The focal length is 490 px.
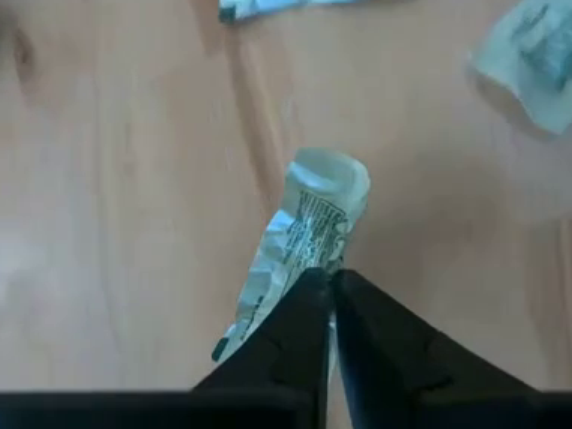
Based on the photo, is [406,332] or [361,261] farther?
[361,261]

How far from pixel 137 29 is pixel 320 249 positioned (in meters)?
0.09

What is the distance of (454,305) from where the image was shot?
119 mm

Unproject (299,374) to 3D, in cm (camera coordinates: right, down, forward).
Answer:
(0.2, 2.0, 6.2)

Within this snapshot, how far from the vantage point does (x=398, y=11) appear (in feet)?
0.40

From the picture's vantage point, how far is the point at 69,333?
0.492 feet

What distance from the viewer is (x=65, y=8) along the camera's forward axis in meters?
0.15

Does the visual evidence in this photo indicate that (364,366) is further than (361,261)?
No

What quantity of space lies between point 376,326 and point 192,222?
0.07m

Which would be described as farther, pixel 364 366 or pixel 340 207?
pixel 340 207

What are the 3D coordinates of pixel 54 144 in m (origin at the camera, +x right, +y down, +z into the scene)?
(-0.072, -0.022, 0.151)

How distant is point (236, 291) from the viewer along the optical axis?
5.29 inches

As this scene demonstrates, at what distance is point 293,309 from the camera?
0.274 feet

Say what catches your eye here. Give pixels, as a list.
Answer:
- crumpled sachet (302, 264)

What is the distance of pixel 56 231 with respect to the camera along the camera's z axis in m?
0.15

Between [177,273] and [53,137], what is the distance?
0.06 metres

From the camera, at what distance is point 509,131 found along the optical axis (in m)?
0.12

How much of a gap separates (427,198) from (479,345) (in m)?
0.04
